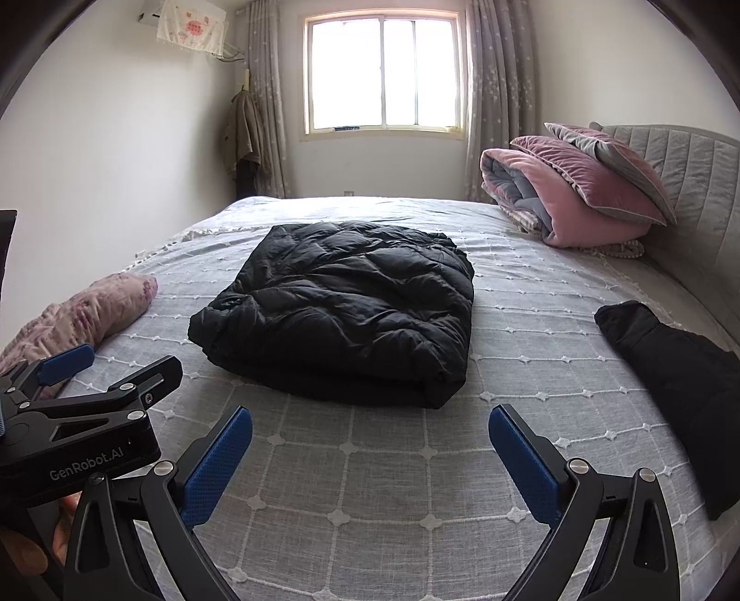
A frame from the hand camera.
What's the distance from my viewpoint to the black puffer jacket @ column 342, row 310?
Depth: 25.5 cm.
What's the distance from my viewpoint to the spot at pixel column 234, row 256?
Depth: 67.7 cm.
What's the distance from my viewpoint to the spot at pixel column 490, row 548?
Depth: 15.0 cm.
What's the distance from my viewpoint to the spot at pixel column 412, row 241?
Depth: 42.5 cm.
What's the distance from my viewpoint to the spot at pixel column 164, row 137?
Depth: 116.0 cm.
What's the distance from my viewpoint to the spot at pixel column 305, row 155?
Depth: 207.4 cm.
